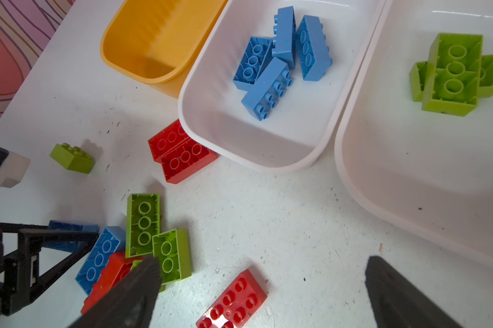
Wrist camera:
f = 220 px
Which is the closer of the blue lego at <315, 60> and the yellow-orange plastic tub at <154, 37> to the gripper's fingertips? the blue lego
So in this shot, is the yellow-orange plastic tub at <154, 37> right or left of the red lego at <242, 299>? left
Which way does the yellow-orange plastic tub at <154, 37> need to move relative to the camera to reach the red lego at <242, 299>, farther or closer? closer
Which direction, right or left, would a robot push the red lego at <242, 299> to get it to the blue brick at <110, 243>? left
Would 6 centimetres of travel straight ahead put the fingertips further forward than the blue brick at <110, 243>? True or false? false
